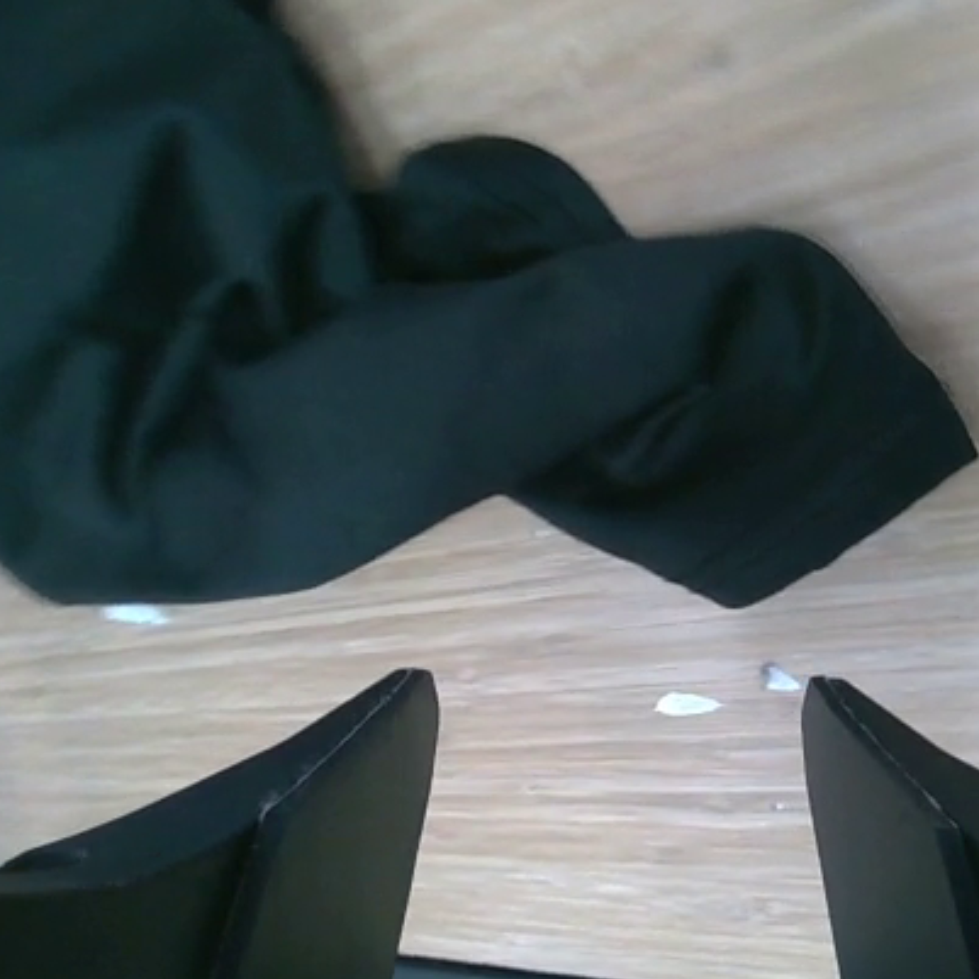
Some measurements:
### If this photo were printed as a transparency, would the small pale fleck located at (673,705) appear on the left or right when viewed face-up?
Right

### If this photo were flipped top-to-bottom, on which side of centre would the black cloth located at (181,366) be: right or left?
Left

